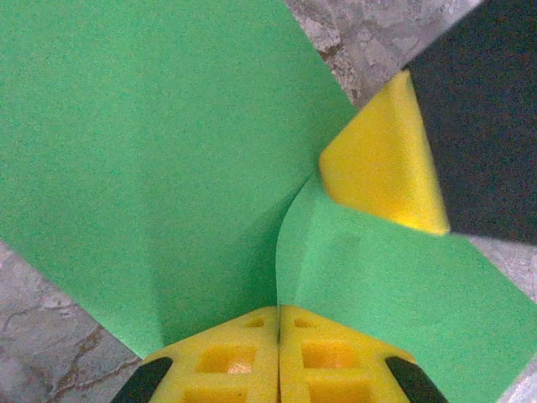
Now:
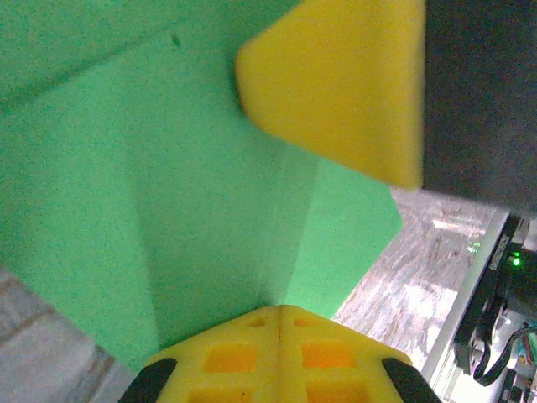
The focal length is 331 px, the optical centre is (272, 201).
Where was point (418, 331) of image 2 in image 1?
out of view
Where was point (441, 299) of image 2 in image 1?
out of view
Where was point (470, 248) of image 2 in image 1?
out of view
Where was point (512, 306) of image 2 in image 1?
out of view
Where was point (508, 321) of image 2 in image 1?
out of view
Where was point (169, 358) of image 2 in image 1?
on the gripper
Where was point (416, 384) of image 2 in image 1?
on the gripper
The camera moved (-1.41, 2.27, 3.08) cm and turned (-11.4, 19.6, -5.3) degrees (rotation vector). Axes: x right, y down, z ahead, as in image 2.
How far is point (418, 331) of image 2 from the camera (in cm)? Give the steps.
Match in image 1: out of view, so can't triangulate
Depth: about 19.4 cm
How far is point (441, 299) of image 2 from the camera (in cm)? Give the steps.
Match in image 1: out of view, so can't triangulate
Depth: about 21.6 cm
